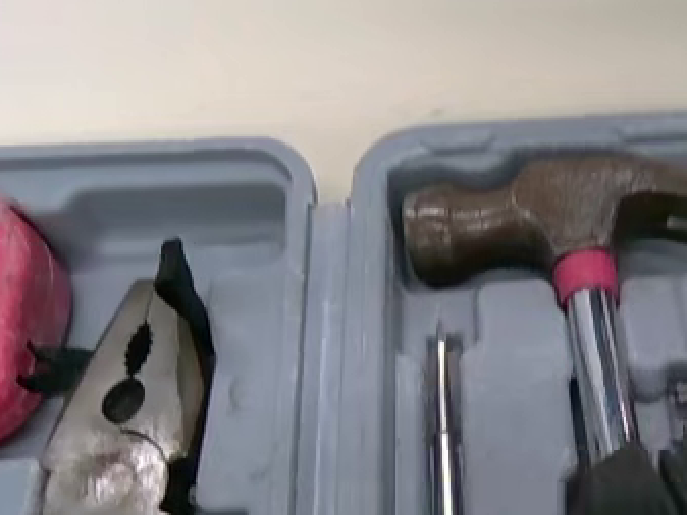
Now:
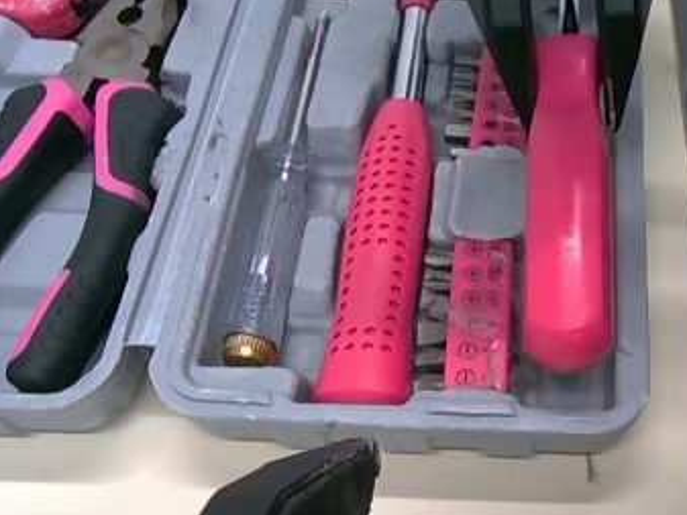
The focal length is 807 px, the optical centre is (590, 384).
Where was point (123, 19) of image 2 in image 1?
[113, 409]
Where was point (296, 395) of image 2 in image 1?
out of view
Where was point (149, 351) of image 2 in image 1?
out of view
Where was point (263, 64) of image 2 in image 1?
[376, 481]
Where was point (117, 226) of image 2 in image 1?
out of view
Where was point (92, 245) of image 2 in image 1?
out of view
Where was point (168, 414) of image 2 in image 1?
out of view
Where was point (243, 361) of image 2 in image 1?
out of view
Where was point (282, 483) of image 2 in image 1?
on the gripper
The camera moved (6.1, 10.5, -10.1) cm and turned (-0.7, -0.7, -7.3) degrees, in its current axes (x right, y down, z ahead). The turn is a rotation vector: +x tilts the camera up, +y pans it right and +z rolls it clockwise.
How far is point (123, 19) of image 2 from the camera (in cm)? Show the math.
Match in image 1: (113, 409)
Lens distortion: too large to triangulate
Depth ≈ 24.7 cm
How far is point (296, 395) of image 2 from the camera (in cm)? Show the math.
Match in image 1: out of view, so can't triangulate
Depth ≈ 19.1 cm
